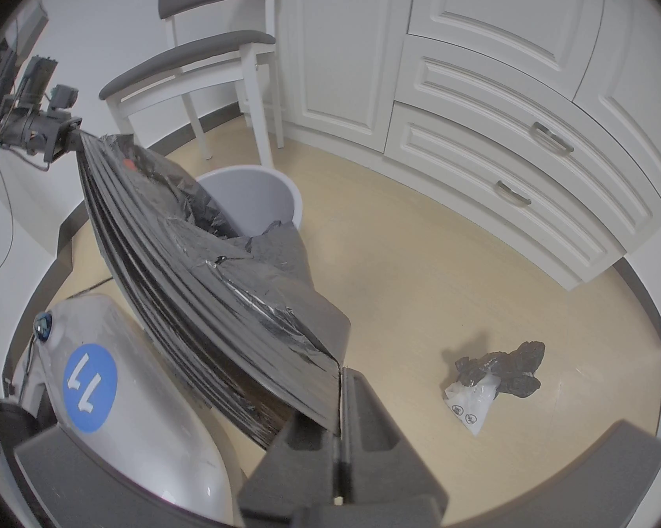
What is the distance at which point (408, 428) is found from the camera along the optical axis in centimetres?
29.6

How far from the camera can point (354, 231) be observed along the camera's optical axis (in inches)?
21.13

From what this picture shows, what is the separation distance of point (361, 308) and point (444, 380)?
0.760ft

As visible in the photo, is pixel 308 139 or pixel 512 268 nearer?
pixel 512 268

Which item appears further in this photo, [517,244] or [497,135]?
[517,244]

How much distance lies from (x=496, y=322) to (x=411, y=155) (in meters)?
0.523

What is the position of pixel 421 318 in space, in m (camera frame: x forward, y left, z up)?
(0.411, -0.199, -0.118)

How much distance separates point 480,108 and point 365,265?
0.473 m

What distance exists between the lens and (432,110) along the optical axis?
40.8cm

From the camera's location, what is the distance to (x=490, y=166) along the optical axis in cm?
41.1

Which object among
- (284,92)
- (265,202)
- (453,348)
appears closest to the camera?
(265,202)

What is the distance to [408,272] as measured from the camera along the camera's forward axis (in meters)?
0.471

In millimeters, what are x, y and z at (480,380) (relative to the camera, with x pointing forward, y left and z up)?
(264, -255, -198)

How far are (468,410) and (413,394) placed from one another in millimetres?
109

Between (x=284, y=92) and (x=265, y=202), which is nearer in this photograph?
(x=265, y=202)

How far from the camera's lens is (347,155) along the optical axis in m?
0.712

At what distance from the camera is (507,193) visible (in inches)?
16.67

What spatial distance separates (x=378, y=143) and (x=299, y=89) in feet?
1.173

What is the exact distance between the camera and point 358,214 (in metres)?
0.570

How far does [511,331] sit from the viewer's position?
1.258 feet

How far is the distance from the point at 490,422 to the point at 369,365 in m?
0.302

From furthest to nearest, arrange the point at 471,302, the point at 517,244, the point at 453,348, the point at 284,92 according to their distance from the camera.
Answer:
1. the point at 284,92
2. the point at 517,244
3. the point at 471,302
4. the point at 453,348

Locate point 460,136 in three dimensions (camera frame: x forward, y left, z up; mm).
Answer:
(414, -333, 331)
